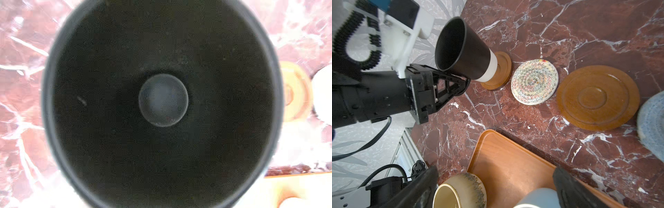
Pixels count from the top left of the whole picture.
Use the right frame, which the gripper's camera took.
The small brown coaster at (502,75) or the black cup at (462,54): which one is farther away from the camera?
It would be the small brown coaster.
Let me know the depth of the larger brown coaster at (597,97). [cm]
Its depth is about 20.2 centimetres.
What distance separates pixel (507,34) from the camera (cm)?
35.2 centimetres or so.
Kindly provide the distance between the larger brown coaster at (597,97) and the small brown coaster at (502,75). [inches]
It comes to 8.0 inches.
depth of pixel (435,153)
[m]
Around 0.419 metres.
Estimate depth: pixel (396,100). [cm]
Around 15.3 centimetres.
